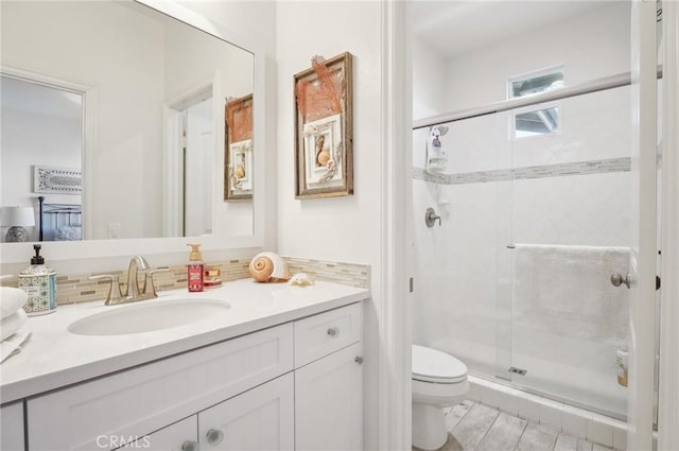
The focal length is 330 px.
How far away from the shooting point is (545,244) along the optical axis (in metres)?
2.18

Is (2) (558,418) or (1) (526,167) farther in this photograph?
(1) (526,167)

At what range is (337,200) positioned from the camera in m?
1.41

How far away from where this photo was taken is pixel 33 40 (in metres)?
1.02

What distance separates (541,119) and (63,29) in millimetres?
2614

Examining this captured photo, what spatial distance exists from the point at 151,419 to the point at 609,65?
3143 millimetres

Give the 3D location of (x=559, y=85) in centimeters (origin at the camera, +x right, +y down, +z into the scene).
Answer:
(169, -107, 252)

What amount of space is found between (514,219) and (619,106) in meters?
0.91

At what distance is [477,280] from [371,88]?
66.1 inches

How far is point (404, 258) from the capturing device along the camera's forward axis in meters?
1.26

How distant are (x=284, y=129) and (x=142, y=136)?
63cm

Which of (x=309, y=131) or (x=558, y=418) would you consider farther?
(x=558, y=418)

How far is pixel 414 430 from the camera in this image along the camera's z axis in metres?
1.62

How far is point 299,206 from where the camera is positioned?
157 cm

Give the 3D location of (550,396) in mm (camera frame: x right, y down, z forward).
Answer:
(1216, 986, 1897)

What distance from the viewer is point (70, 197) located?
1.08 metres

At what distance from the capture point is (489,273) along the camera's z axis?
2.33 metres

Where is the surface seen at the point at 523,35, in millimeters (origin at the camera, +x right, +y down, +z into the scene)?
(1453, -1499, 2594)

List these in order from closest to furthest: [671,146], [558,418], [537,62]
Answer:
[671,146] → [558,418] → [537,62]

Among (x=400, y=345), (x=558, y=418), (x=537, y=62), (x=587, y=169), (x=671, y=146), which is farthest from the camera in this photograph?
(x=537, y=62)

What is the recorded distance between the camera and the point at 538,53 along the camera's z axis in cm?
254

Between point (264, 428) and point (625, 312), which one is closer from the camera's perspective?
point (264, 428)

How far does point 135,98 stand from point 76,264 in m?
0.63
